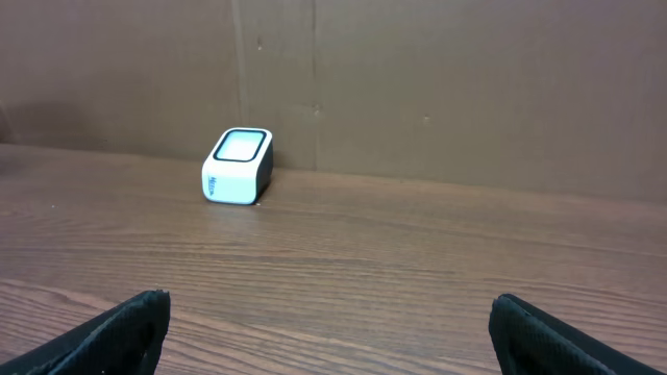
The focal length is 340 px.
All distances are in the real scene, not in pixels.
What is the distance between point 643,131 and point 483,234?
0.32 meters

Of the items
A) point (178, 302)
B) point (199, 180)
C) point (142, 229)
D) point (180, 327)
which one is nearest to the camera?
point (180, 327)

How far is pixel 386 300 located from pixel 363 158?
330 millimetres

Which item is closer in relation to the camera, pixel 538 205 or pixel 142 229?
pixel 142 229

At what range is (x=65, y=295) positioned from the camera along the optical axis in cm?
35.0

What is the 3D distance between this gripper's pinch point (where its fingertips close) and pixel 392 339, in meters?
0.24

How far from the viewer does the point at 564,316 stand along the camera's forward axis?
0.33 m

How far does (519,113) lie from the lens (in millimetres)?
541

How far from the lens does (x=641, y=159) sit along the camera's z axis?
533mm

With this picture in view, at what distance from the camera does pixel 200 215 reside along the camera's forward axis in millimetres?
504

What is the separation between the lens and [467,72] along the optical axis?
53.2 cm

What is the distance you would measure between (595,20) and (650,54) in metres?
0.09

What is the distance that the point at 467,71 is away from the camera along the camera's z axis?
0.53m

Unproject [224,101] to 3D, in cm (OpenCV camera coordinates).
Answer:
(-20.1, -16.1, 64.2)

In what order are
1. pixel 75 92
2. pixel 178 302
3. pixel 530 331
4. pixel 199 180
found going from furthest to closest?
1. pixel 75 92
2. pixel 199 180
3. pixel 178 302
4. pixel 530 331

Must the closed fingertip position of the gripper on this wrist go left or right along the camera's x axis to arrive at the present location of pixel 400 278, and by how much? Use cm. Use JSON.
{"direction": "right", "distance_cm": 7.9}

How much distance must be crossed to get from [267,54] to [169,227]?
330 millimetres

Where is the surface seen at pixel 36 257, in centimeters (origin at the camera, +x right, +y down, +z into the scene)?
(-35.7, 8.7, 40.7)

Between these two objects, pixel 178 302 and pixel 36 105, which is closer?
pixel 178 302

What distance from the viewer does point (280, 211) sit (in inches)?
20.17

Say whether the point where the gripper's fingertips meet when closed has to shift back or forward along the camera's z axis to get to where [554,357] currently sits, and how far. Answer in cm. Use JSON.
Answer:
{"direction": "back", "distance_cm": 2.6}

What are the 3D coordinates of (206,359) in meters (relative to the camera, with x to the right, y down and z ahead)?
(-0.105, 0.147, 0.285)

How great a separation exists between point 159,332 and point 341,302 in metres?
0.27

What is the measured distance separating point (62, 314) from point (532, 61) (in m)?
0.67

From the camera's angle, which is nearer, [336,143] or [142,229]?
[142,229]

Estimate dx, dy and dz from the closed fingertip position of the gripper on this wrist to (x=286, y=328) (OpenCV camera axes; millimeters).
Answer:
(-41, 98, 220)

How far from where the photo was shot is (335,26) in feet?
1.79
